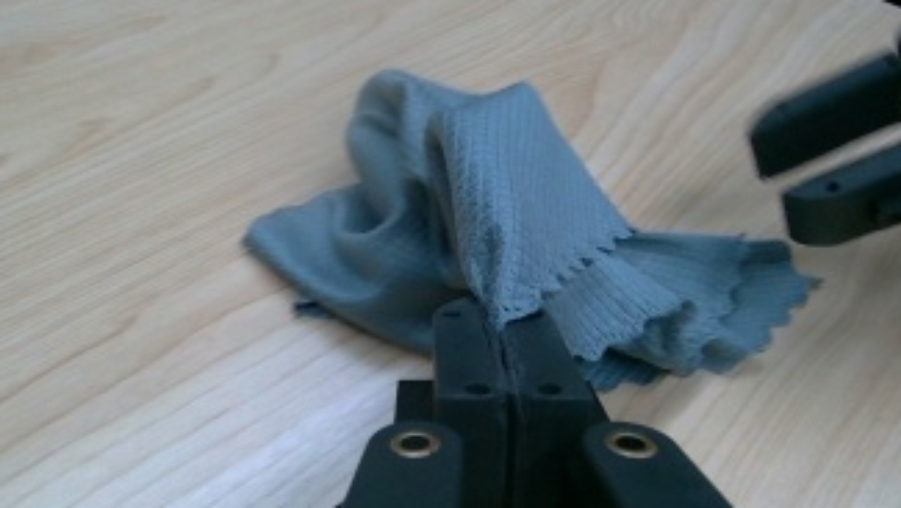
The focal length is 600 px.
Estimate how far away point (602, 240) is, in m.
0.156
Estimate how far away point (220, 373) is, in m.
0.167
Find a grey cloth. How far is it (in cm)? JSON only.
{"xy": [478, 215], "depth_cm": 13.0}
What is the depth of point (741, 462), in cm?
16.5
